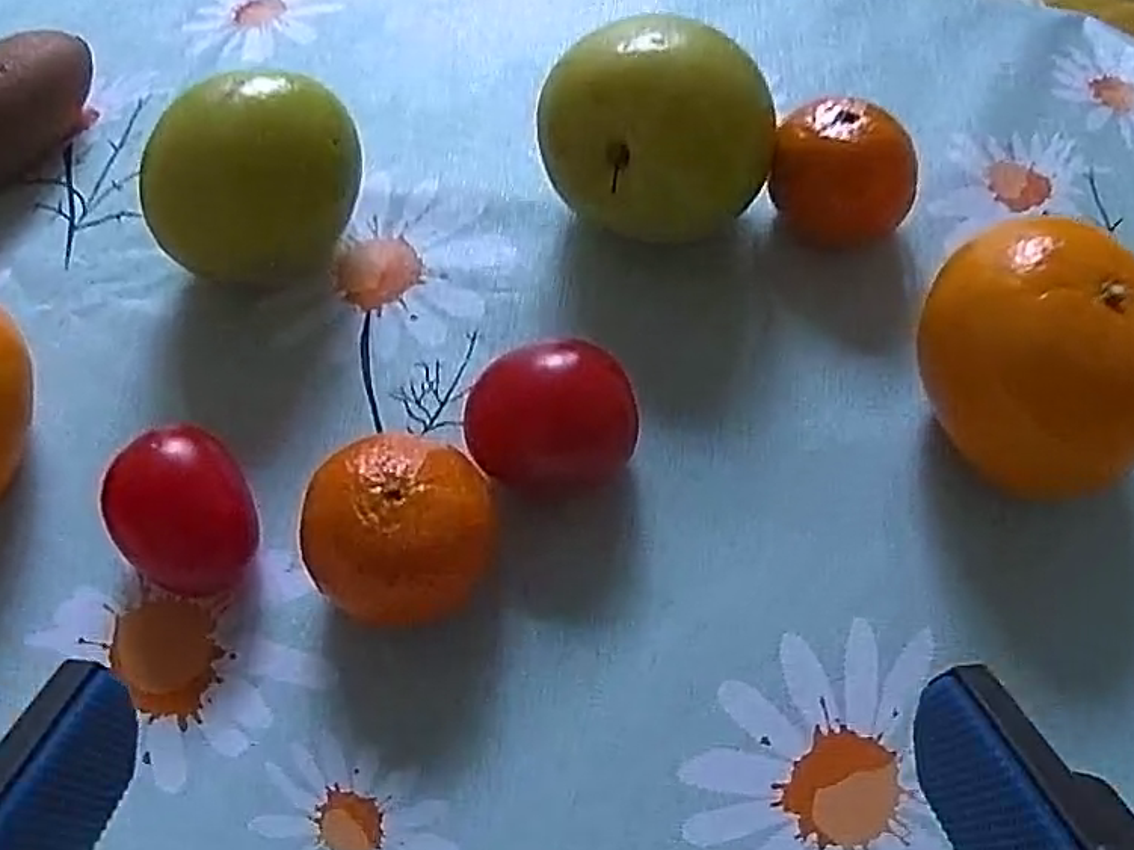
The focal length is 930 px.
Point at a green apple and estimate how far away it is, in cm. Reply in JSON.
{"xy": [654, 120], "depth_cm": 18.5}
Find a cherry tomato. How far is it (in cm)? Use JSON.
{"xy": [554, 420], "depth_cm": 16.9}
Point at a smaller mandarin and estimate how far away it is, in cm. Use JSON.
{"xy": [847, 168], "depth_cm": 19.4}
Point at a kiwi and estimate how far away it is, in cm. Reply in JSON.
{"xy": [8, 106], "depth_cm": 22.8}
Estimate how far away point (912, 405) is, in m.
0.191
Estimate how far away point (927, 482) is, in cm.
18.1
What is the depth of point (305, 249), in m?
0.199
